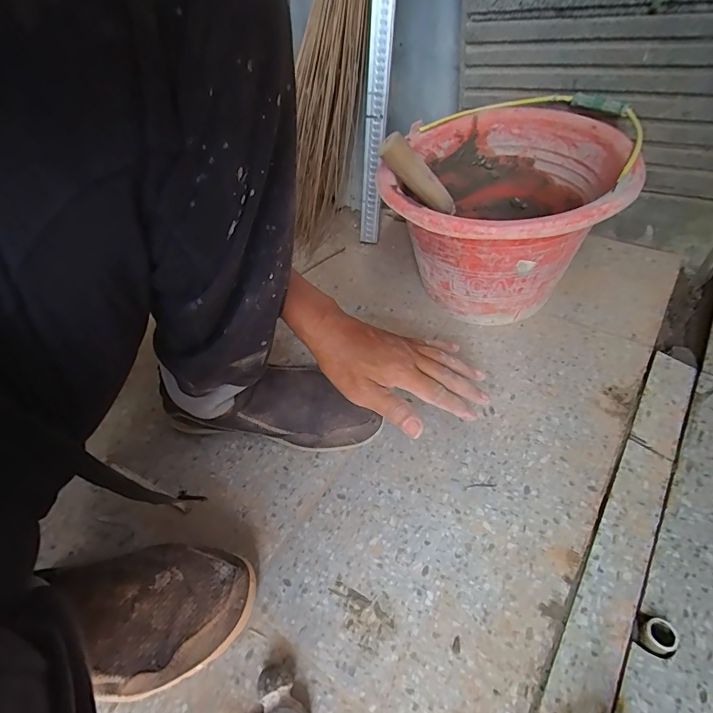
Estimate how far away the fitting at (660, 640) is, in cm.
33.9
